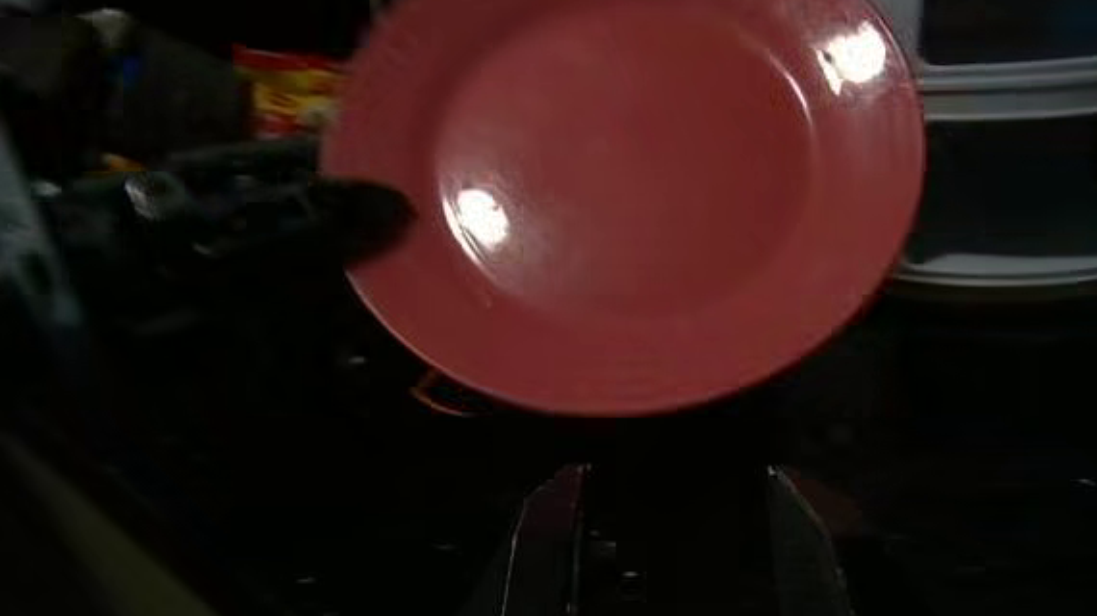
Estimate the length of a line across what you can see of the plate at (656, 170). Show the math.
True size: about 21.0 cm
Edge pixels: (324, 170), (920, 170)
Size in pixels = 920 - 324 = 596 px
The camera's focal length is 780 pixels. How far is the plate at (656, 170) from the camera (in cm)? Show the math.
Distance from the camera = focal length * true size / size in pixels = 780 * 21.0 / 596 = 27.5 cm
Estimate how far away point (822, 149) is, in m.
0.279
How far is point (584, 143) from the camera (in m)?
0.293
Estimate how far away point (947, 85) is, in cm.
36.1
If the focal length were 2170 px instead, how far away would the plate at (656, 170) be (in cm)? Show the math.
Distance from the camera = focal length * true size / size in pixels = 2170 * 21.0 / 596 = 76.5 cm
